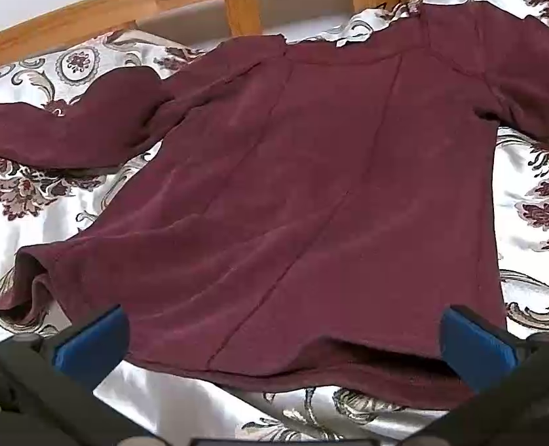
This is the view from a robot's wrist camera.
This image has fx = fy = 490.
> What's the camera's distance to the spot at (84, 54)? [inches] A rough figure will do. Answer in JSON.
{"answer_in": 24}
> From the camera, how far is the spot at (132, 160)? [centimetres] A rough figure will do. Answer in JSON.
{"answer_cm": 51}
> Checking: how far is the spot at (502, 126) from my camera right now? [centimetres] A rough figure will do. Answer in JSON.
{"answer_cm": 41}
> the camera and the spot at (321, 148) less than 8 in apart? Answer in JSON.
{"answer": false}
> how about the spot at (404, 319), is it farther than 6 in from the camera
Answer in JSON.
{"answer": true}
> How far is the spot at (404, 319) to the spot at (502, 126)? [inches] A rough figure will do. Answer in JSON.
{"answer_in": 10}
